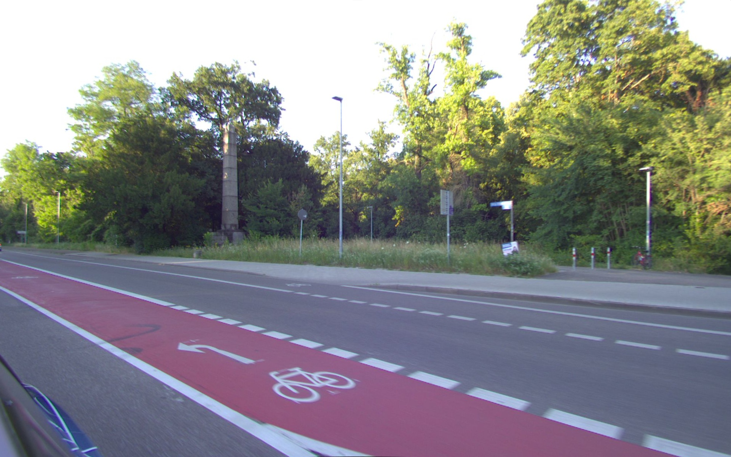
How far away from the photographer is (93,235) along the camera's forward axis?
47.2 meters

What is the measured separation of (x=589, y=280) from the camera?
1228 centimetres

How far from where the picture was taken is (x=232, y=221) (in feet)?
117

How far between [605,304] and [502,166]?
137 ft

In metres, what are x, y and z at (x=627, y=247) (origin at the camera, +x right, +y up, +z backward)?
(13.77, -1.02, -19.52)

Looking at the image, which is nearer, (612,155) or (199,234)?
(612,155)

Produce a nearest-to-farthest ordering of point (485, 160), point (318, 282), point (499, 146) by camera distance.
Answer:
point (318, 282) < point (485, 160) < point (499, 146)

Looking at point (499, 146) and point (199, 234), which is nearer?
point (199, 234)

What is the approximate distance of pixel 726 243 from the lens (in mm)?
16532

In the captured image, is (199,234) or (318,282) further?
(199,234)

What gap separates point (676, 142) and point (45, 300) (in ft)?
83.9

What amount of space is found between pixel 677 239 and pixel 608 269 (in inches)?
225

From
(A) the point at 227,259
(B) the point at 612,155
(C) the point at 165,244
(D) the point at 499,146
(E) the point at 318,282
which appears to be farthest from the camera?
(D) the point at 499,146

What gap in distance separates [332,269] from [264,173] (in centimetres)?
2134

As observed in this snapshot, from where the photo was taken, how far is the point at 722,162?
15445 millimetres

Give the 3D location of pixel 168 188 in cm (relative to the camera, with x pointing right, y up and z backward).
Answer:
(-1575, 310, -3123)

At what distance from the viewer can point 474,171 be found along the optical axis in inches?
1217

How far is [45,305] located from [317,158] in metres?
66.9

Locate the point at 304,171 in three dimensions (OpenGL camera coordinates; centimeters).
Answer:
(-562, 545, -3846)

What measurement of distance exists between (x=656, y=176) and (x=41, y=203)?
92.9m

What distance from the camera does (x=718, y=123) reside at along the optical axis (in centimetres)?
1577

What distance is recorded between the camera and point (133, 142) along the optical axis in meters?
33.0

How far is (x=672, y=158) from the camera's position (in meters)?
18.7
